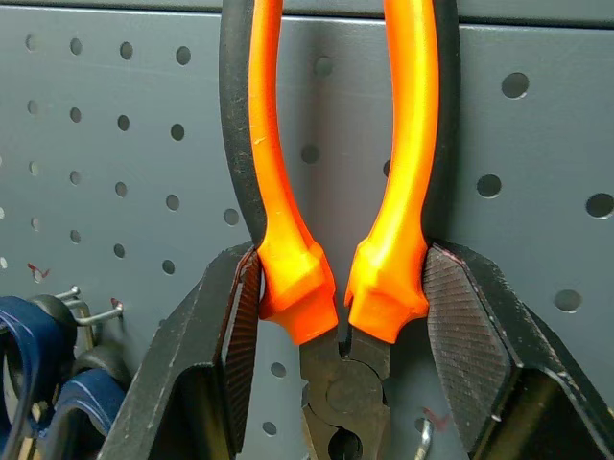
From where the picture was taken, pixel (57, 425) is about 15cm away.
The 3D distance between pixel (152, 249) and the pliers @ (293, 261) comes to 8cm.
Pixel (542, 44) is at a depth of 9cm.
Out of the pliers @ (293, 261) and pixel (152, 249), the one further from the camera is pixel (152, 249).
